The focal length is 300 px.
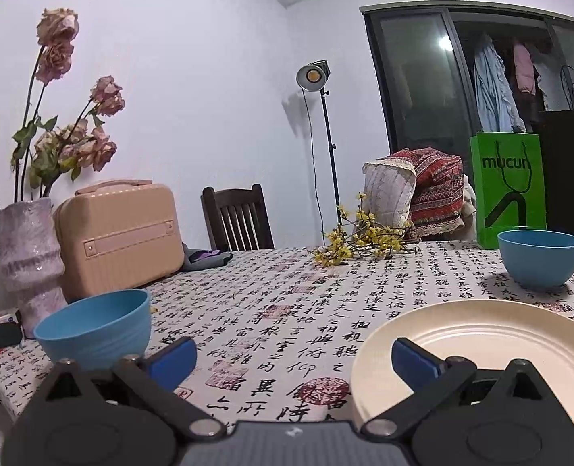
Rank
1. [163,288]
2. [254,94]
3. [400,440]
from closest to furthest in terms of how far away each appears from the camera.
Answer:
[400,440] → [163,288] → [254,94]

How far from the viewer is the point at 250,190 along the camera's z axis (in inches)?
57.67

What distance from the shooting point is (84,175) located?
67.9 centimetres

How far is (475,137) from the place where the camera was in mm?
592

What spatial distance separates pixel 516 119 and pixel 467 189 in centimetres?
173.7

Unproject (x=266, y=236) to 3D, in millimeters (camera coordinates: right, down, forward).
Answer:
(-100, 17, 1475)

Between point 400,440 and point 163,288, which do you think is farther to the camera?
point 163,288

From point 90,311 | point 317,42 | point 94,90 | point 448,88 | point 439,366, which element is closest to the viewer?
point 439,366

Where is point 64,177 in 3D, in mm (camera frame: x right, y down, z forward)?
(-582, -166, 619)

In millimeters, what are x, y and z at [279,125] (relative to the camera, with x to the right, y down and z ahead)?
(-48, -700, 1859)

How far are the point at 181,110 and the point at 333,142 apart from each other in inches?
46.95

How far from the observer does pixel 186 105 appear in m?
1.10

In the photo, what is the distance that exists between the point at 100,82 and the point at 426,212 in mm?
1225

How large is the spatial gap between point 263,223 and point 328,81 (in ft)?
4.17

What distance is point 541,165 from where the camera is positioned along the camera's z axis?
50.9 cm

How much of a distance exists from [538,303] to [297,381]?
0.33 meters

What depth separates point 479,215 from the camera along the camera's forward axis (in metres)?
0.64

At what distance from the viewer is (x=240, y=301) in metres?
0.48

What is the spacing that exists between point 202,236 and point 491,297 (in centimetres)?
101.6

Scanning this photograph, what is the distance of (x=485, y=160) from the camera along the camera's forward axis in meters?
0.58

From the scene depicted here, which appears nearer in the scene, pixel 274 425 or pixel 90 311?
pixel 274 425

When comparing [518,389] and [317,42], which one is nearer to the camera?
[518,389]

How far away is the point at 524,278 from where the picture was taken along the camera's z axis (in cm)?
33.0
